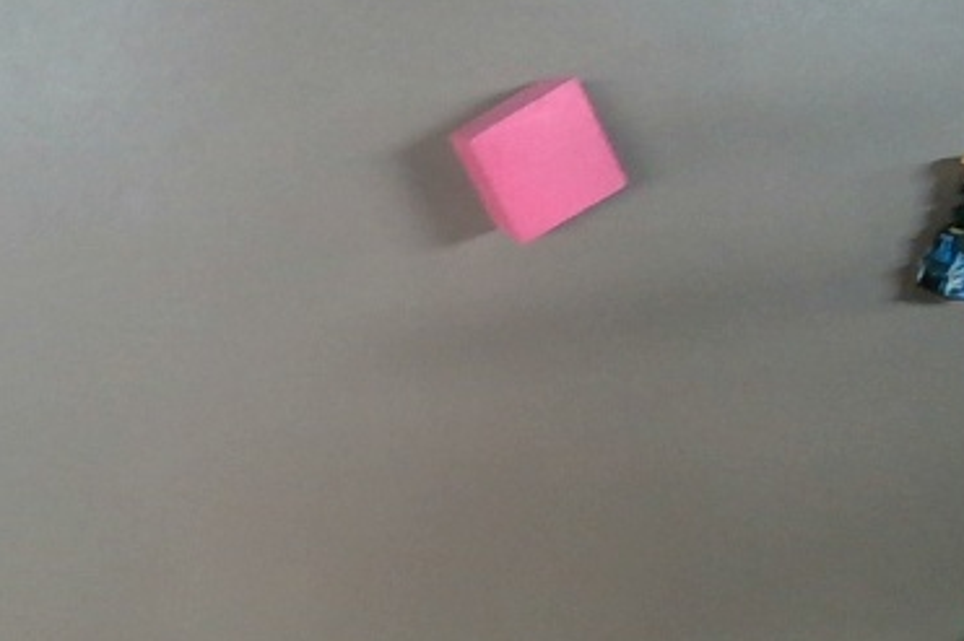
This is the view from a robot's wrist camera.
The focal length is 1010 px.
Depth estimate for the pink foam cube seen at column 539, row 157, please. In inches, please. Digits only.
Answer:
19.2
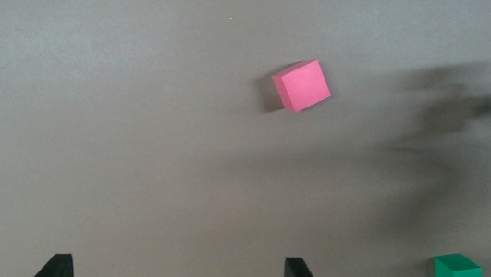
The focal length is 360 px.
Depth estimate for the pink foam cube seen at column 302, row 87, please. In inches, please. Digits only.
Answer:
21.1
